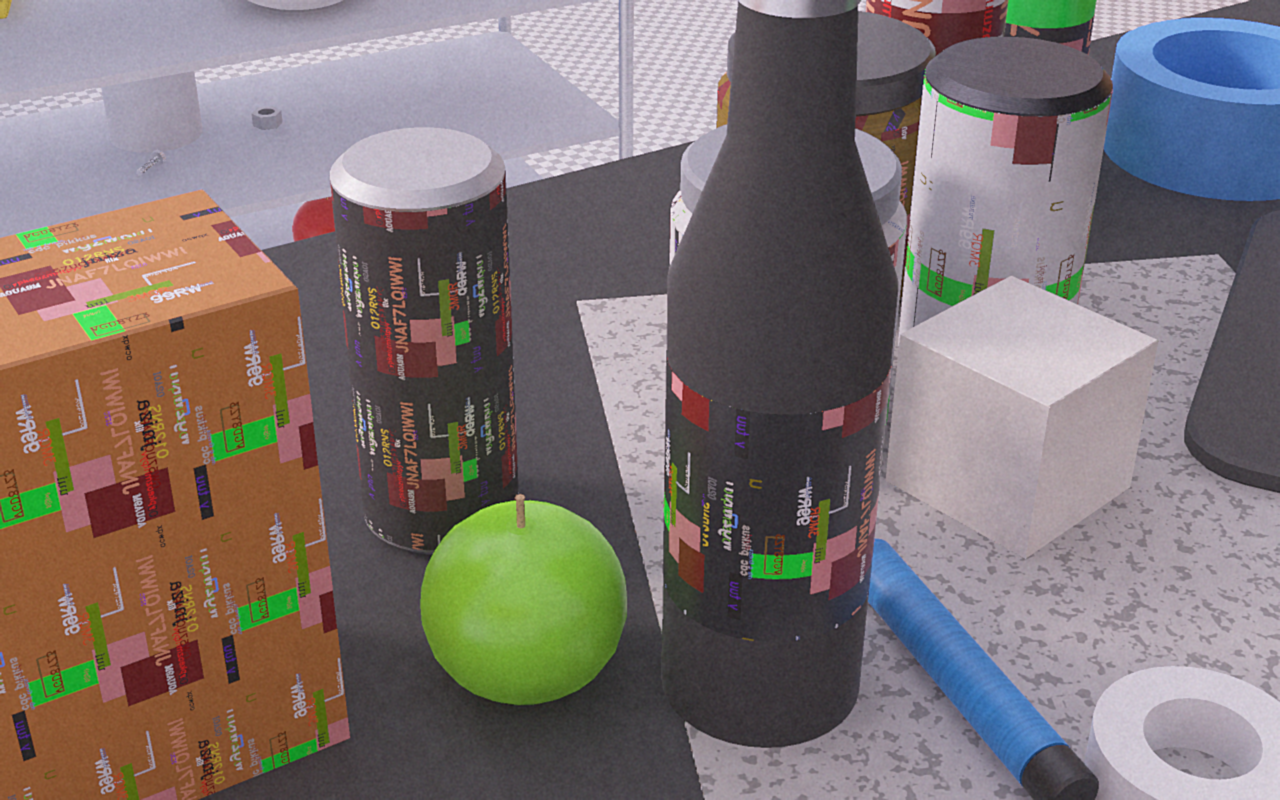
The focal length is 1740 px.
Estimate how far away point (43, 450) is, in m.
0.407
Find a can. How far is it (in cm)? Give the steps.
Pixel: (427, 329)
Edges: (347, 348), (511, 332)
Apparent size = sqrt((511 - 347)^2 + (348 - 332)^2) = 165 px
Physical size: about 5.1 cm
Depth = focal length * physical size / apparent size = 1740 * 5.1 / 165 = 53.8 cm
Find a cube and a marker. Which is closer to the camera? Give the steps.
Cube: pixel (1018, 413), depth: about 55.4 cm
Marker: pixel (976, 684), depth: about 50.1 cm
Depths: 50.1 < 55.4
Answer: marker
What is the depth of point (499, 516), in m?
0.504
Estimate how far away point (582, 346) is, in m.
0.693
